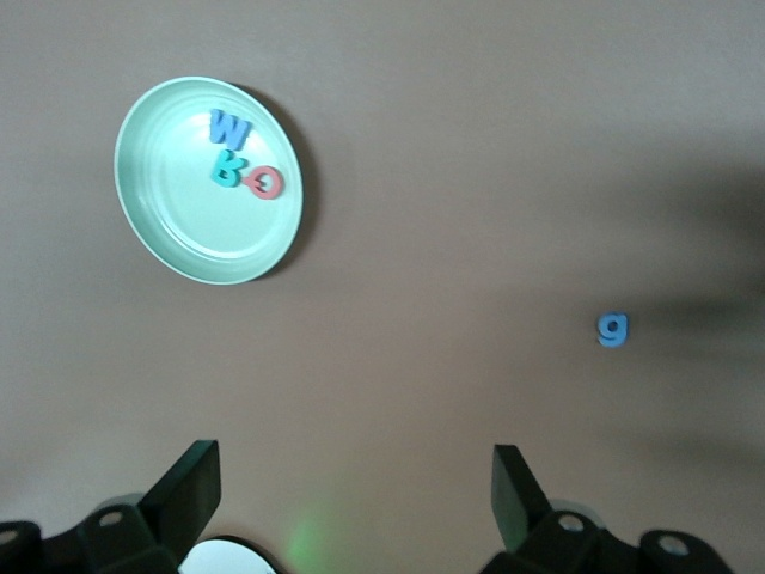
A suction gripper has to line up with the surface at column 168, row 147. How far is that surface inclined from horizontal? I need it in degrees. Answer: 5 degrees.
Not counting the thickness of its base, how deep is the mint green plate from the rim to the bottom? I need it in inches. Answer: 1 in.
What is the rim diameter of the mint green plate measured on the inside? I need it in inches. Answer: 7 in.
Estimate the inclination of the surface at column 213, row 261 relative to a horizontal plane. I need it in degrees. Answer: 29 degrees.
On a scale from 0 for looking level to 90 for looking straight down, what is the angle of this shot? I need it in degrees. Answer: 68 degrees.
